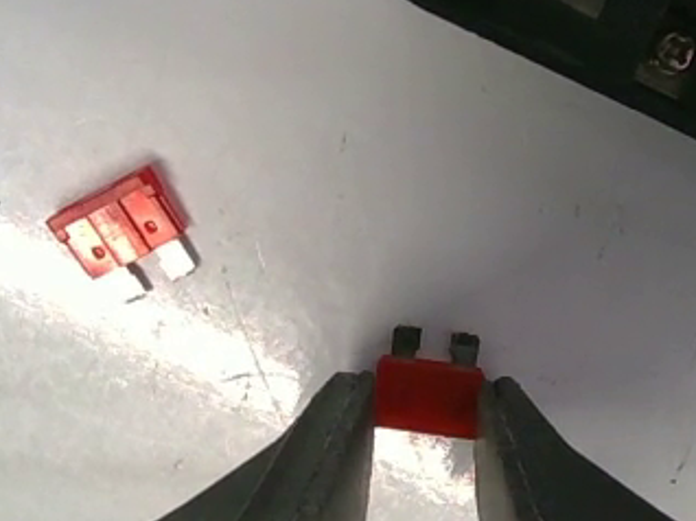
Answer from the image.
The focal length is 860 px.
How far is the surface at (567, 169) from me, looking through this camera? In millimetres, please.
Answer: approximately 136 mm
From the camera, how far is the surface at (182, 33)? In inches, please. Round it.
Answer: approximately 5 in
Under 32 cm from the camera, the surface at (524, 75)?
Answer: yes
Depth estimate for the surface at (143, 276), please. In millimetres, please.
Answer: approximately 150 mm
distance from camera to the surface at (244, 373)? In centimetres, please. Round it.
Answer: approximately 15 cm
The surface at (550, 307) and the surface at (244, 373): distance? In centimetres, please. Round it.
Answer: approximately 5 cm
